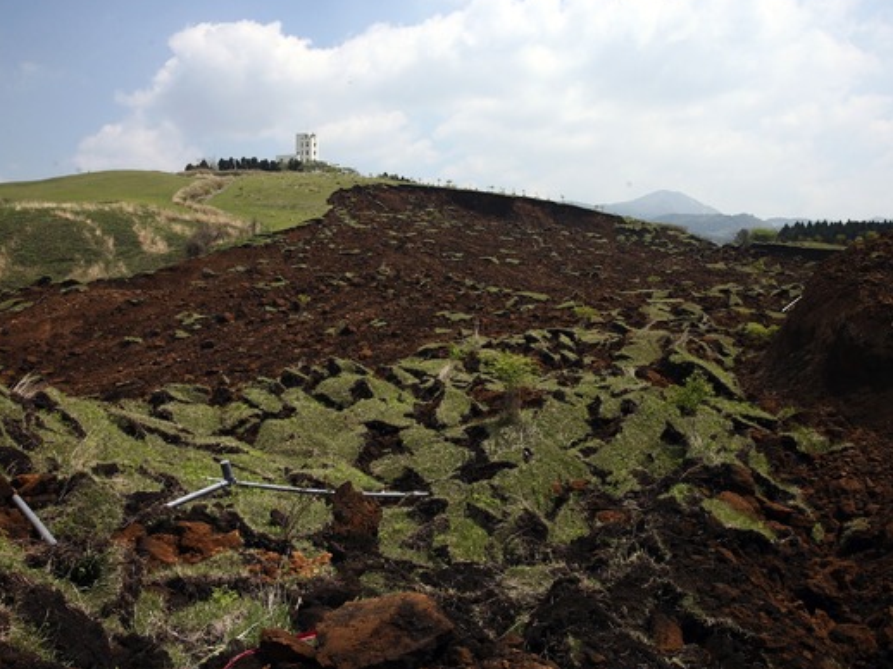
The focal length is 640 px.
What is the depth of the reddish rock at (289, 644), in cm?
374.0
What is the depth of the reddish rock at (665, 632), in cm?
483.0
